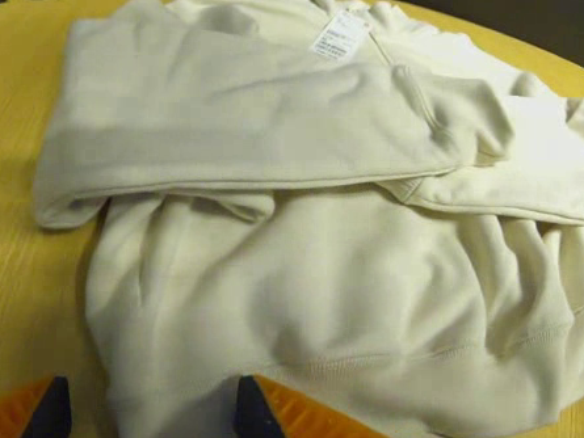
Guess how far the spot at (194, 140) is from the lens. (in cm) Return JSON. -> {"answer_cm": 20.0}
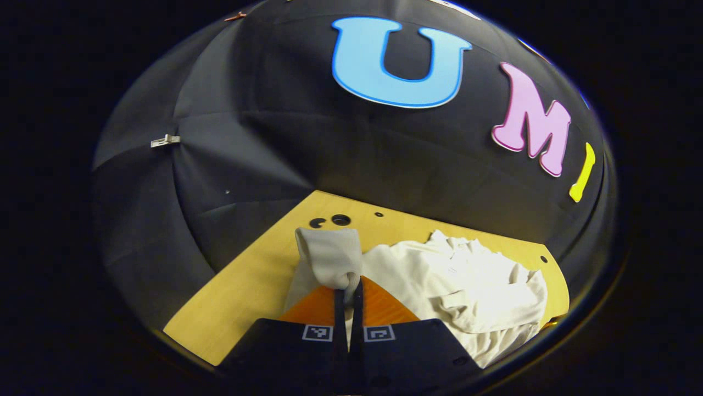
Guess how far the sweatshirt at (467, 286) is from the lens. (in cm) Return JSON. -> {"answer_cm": 28.3}
